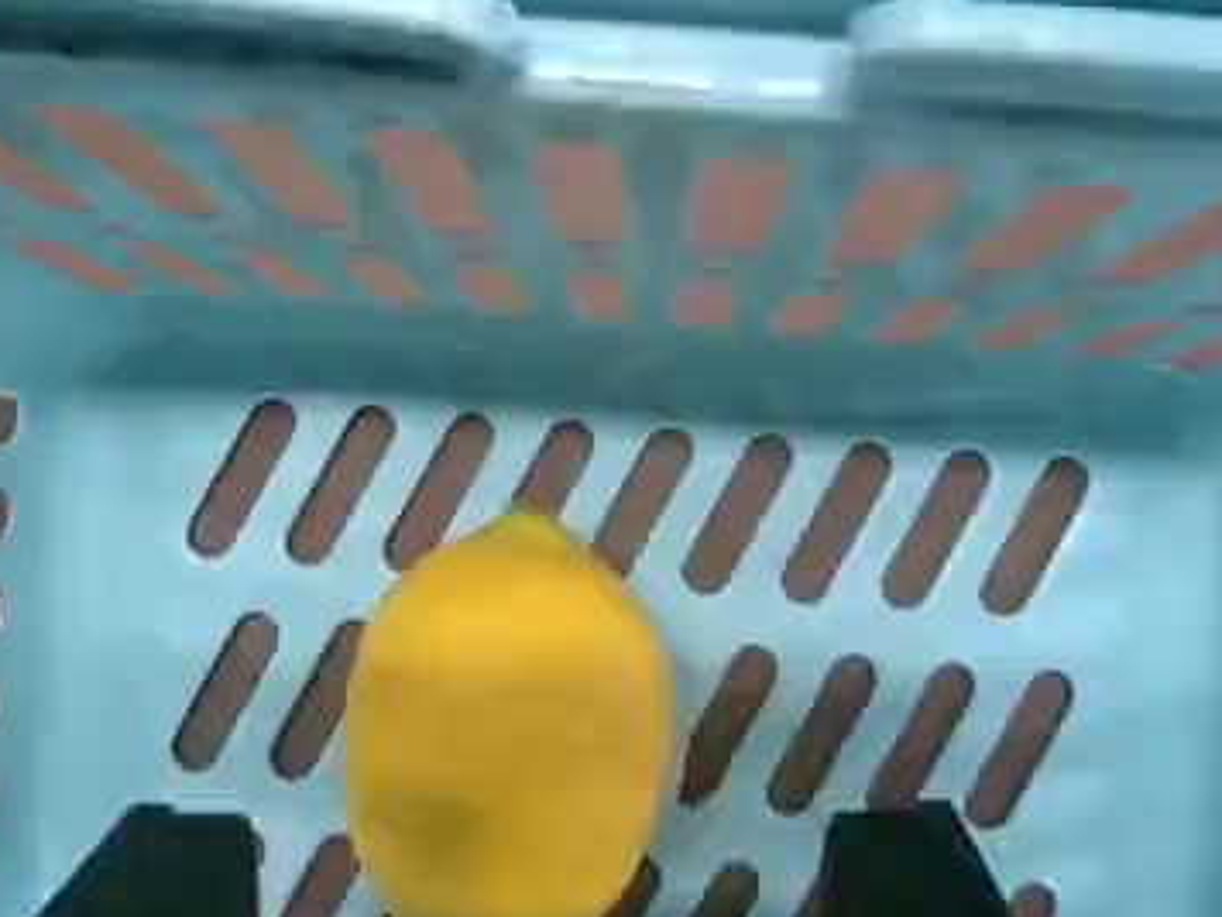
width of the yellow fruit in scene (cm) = 7.1
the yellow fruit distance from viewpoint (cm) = 23.4
